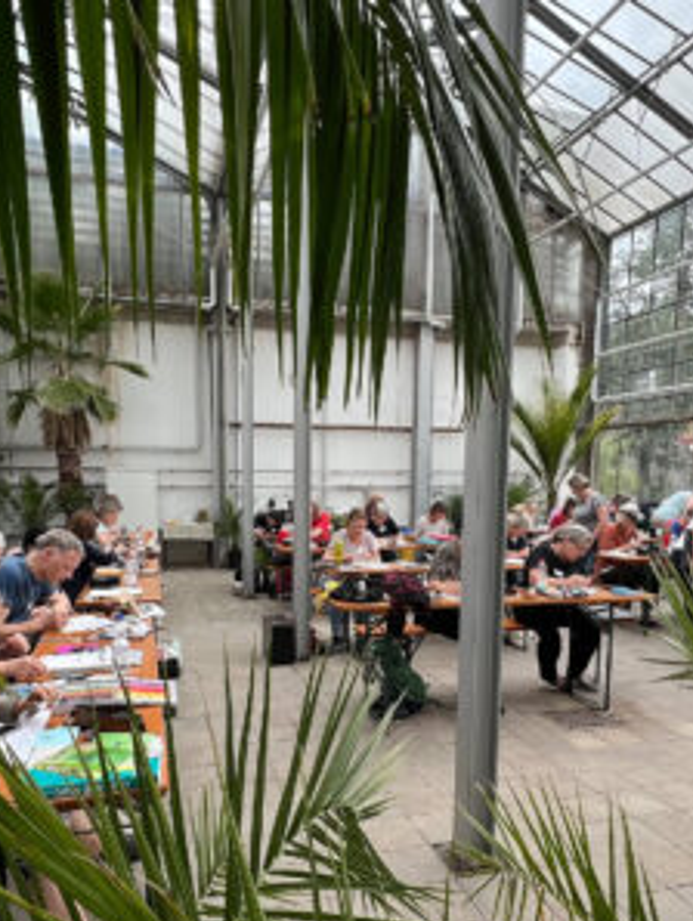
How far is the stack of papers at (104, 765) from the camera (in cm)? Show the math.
Opposite edges: (28, 774), (165, 752)
Real size ≈ 39.0 cm
Size in the image = √((165 - 28)² + (774 - 752)²) = 139 px
Focal length ≈ 710 px
Distance from the camera = focal length · real size / size in the image = 710 · 39.0 / 139 = 199.2 cm
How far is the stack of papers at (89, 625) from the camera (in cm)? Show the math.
Opposite edges: (66, 622), (110, 626)
Real size ≈ 24.5 cm
Size in the image = √((110 - 66)² + (626 - 622)²) = 44 px
Distance from the camera = focal length · real size / size in the image = 710 · 24.5 / 44 = 395.3 cm
